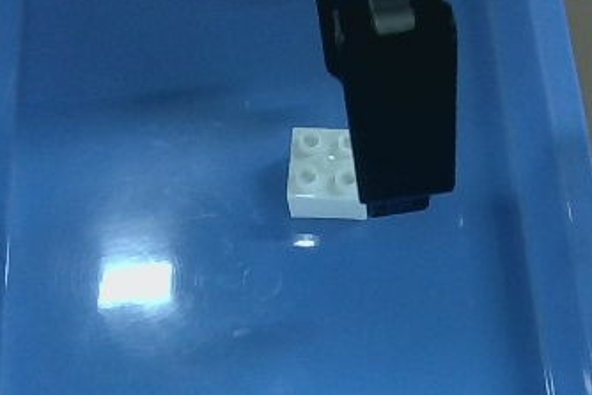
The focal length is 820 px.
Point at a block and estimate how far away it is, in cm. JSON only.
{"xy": [321, 167], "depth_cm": 33.4}
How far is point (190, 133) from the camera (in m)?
0.363
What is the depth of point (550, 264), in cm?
31.8
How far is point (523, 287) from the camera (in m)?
0.332
